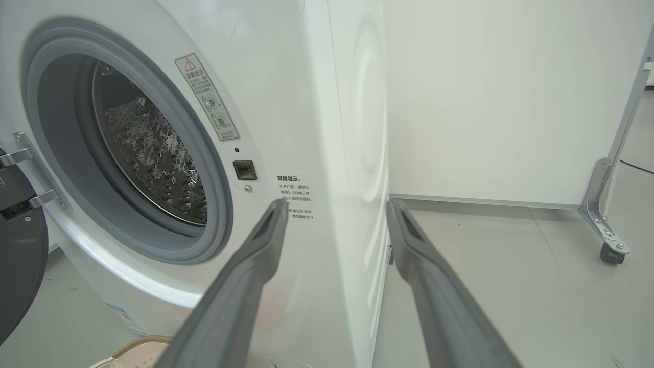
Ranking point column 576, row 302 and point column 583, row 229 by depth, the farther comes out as point column 583, row 229.
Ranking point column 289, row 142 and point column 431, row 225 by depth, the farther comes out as point column 431, row 225.
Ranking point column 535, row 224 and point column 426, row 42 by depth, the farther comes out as point column 535, row 224.
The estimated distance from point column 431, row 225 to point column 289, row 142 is 79.3cm.
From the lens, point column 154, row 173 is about 47.1cm away.
